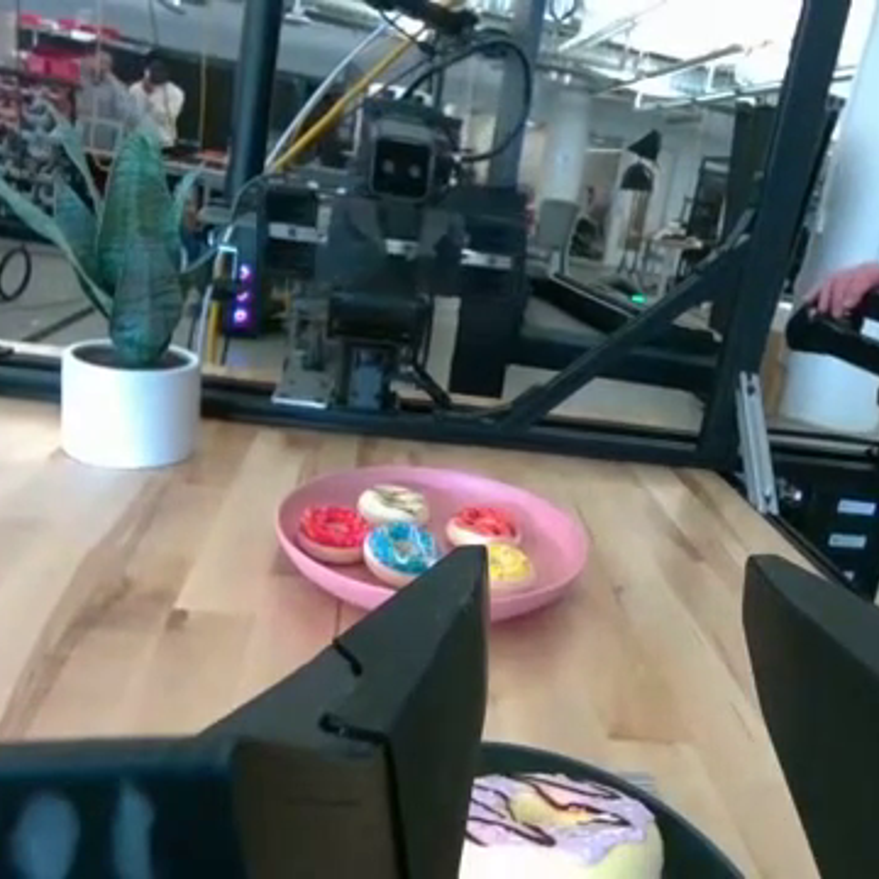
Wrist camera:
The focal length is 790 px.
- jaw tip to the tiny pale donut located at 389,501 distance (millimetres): 377
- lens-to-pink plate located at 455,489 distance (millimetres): 528
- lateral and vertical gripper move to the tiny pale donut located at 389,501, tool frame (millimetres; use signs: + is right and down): -111, 136
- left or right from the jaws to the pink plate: left
